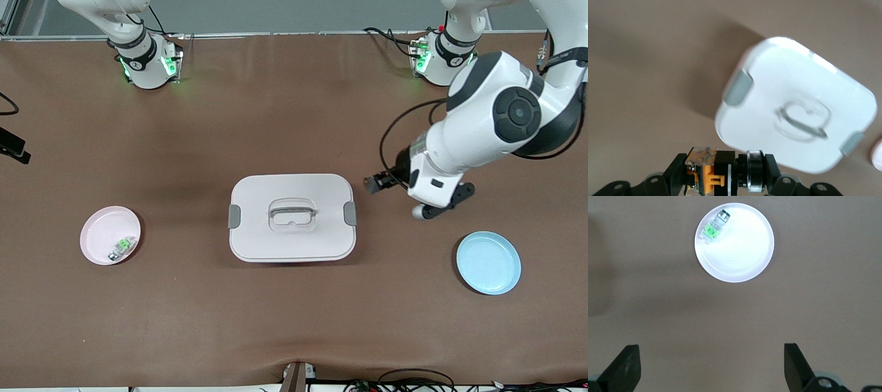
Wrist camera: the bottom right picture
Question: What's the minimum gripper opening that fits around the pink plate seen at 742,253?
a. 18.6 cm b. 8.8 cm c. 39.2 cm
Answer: a. 18.6 cm

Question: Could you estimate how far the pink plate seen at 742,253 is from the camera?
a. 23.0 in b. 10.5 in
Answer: a. 23.0 in

